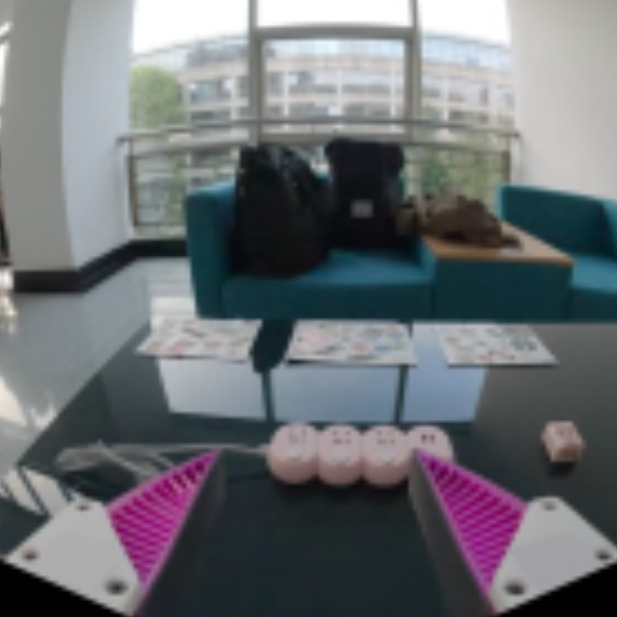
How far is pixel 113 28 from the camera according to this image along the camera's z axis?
2.314 meters

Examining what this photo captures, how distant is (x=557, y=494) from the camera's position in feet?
1.064

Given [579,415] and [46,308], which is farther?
[46,308]

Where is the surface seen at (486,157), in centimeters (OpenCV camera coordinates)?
(144.5, -122.8, 276.0)

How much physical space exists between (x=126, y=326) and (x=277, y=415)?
180.1 centimetres

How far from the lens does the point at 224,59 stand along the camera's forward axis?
276.6cm

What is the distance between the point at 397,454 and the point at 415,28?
3.309m

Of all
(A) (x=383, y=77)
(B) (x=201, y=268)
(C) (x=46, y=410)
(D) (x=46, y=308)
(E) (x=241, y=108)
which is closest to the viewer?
(B) (x=201, y=268)

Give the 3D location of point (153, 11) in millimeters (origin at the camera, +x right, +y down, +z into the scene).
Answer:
(-1462, -2772, 2576)

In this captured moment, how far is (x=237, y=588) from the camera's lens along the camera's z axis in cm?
26.3

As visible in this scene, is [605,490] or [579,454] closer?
[605,490]

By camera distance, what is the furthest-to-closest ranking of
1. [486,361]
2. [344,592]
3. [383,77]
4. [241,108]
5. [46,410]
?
[241,108] → [383,77] → [46,410] → [486,361] → [344,592]

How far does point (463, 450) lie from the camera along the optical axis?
0.415 meters

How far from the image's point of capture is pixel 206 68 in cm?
280.4

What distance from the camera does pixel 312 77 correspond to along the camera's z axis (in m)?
2.798

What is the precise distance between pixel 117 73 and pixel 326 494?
11.634 feet

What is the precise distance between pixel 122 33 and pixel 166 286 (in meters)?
2.373

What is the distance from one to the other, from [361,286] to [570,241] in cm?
121.9

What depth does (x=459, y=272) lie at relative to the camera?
1024 mm

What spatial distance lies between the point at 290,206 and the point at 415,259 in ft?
1.566

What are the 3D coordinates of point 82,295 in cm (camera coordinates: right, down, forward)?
(-164.8, -9.4, 248.6)

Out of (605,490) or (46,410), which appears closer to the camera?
(605,490)

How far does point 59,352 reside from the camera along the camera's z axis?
1.711m
